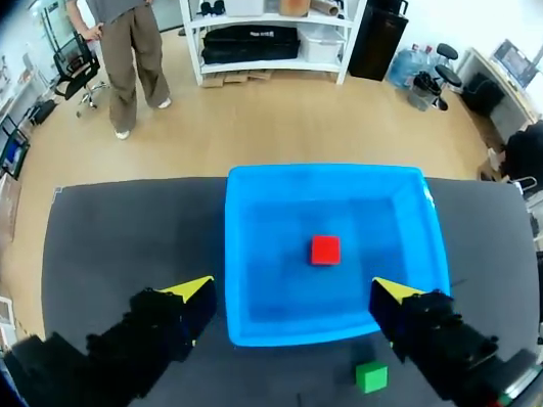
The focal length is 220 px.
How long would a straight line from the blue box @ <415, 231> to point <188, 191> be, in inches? I'd say 12.0 inches.
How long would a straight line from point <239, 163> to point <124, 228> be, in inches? I'd say 36.4 inches.
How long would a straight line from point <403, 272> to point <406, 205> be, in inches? I'd say 3.5 inches.
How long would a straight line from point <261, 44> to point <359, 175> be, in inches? I'd say 57.9 inches.
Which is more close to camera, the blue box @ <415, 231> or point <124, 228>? The blue box @ <415, 231>, by the look of it.
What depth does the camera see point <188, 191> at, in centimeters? Its depth is about 28.5 centimeters.
